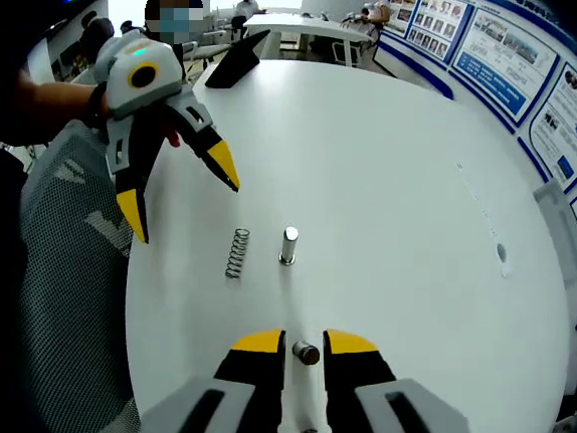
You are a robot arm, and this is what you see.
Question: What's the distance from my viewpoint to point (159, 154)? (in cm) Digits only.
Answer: 29.1

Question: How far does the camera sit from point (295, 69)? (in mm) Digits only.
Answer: 504

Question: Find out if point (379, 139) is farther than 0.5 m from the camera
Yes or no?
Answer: no

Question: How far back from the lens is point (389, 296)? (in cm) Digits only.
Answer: 20.1

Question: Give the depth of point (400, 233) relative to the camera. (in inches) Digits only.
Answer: 9.6

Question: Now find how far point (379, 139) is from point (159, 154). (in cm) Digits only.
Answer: 38.3

